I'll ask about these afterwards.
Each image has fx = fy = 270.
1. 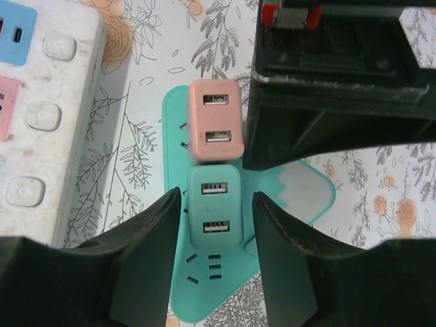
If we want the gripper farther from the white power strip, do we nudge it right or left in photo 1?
right
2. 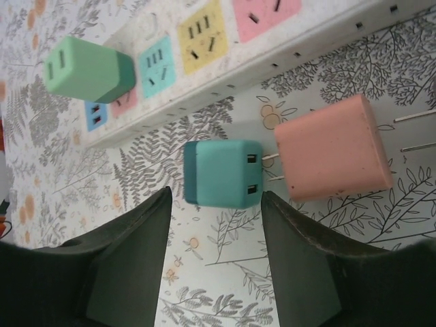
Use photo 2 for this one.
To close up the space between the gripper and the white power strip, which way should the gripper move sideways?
right
